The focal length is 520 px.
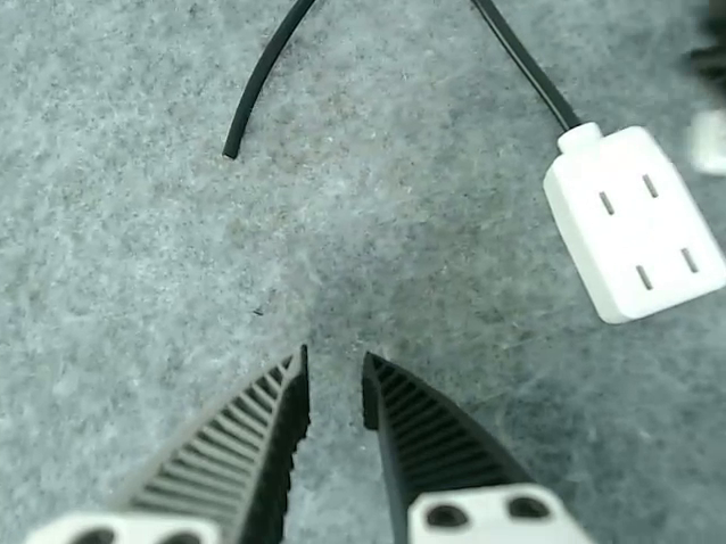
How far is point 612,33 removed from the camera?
0.155 meters

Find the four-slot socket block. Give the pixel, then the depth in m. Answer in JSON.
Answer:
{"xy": [630, 221], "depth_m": 0.125}

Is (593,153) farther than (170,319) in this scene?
No

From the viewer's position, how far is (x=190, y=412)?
0.152 metres

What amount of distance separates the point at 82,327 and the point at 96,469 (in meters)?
0.043

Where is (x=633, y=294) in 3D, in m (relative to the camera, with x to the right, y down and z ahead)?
(0.063, 0.005, 0.123)

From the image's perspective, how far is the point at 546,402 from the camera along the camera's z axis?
13.8 centimetres

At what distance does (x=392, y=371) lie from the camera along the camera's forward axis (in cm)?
11.3

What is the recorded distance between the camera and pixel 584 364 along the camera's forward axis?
0.139 m

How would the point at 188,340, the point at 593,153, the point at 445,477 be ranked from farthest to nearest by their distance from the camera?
the point at 188,340 > the point at 593,153 > the point at 445,477

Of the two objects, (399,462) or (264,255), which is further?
(264,255)

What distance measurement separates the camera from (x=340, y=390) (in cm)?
14.6

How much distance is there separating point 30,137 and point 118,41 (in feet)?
0.150

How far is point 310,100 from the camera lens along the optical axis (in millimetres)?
165

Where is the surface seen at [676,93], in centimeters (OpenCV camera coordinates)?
(8.9, -5.1, 14.9)

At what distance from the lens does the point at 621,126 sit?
14.9 cm

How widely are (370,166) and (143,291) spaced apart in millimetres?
81

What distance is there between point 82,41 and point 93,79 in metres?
0.017
